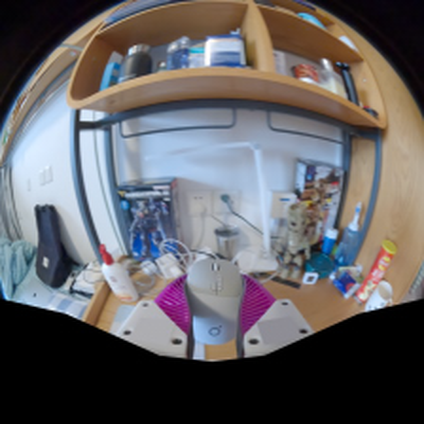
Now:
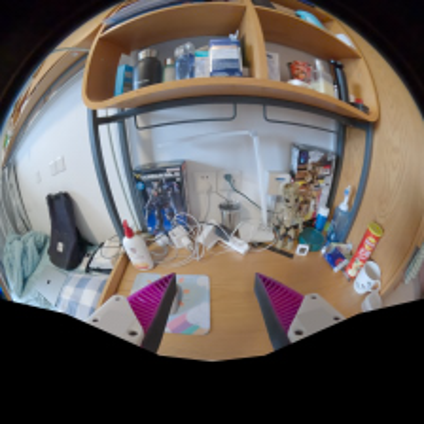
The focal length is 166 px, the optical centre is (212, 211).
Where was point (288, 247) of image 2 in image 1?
[294, 276]
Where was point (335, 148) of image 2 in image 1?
[342, 163]
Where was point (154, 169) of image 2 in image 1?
[140, 186]
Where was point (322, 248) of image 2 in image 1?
[331, 274]
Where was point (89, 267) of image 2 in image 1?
[73, 289]
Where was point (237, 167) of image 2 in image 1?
[236, 186]
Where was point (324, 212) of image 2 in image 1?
[332, 235]
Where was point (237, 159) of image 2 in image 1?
[236, 177]
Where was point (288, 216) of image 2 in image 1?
[294, 241]
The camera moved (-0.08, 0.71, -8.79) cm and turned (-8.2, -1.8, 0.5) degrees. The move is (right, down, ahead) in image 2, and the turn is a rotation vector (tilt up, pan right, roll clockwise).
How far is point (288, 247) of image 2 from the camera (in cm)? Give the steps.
Match in image 1: (294, 276)
Lens distortion: too large to triangulate
Estimated depth ~ 58.1 cm
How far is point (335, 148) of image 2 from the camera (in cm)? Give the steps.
Match in image 1: (342, 163)
Lens distortion: too large to triangulate
Estimated depth ~ 52.2 cm
